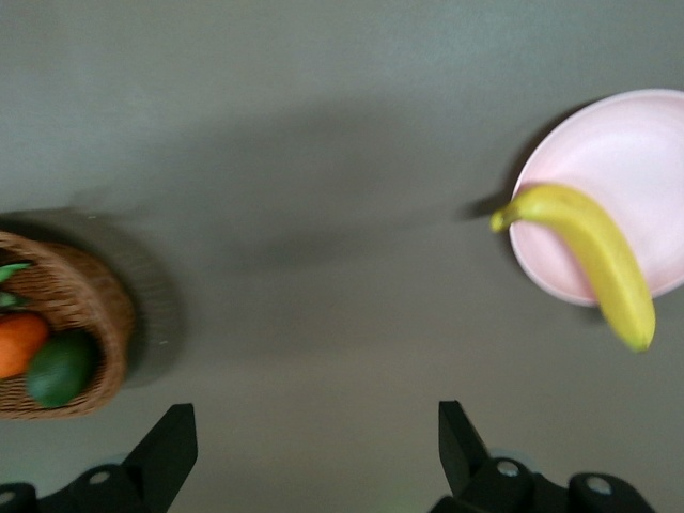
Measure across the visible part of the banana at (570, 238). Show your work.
Actual size ≈ 17.2 cm
Edges: (518, 194), (655, 310)
Size in the image = √((655 − 518)² + (310 − 194)²) = 180 px
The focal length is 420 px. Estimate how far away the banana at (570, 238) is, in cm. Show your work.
Distance = focal length × actual size / size in the image = 420 × 17.2 / 180 = 40.1 cm
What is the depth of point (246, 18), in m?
0.370
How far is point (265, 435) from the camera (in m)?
0.563
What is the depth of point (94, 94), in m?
0.411
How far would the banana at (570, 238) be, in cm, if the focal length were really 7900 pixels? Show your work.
Distance = focal length × actual size / size in the image = 7900 × 17.2 / 180 = 754.9 cm
